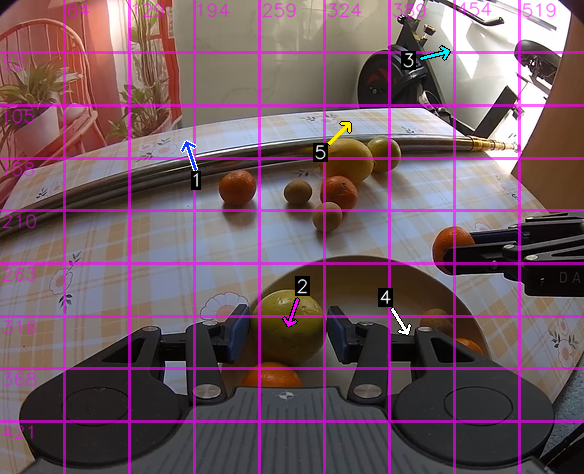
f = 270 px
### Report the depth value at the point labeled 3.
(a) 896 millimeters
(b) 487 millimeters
(a) 896 millimeters

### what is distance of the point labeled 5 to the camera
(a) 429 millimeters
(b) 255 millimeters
(a) 429 millimeters

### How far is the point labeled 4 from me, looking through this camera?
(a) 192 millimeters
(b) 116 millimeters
(a) 192 millimeters

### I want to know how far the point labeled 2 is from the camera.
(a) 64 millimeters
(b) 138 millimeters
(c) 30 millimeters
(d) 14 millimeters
(b) 138 millimeters

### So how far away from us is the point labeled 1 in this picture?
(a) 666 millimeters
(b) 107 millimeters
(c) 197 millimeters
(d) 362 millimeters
(d) 362 millimeters

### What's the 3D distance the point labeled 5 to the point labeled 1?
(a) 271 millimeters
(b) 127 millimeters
(a) 271 millimeters

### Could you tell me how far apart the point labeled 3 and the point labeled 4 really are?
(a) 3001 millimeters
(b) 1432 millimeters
(b) 1432 millimeters

